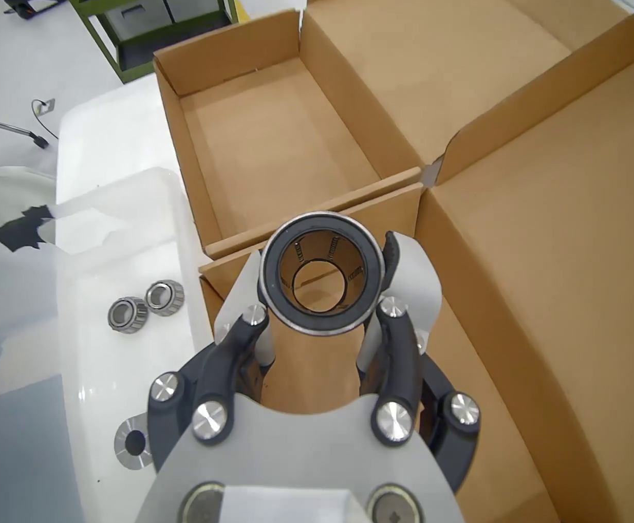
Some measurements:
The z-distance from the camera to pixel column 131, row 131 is 35 cm.
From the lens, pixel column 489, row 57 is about 23 cm away.
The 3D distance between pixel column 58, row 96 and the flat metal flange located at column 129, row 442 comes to 214 cm.
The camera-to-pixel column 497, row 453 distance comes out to 21 cm.
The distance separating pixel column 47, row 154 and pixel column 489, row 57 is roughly 187 cm.
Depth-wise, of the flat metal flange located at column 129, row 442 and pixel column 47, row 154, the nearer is the flat metal flange located at column 129, row 442.
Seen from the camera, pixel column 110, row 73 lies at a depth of 134 cm.
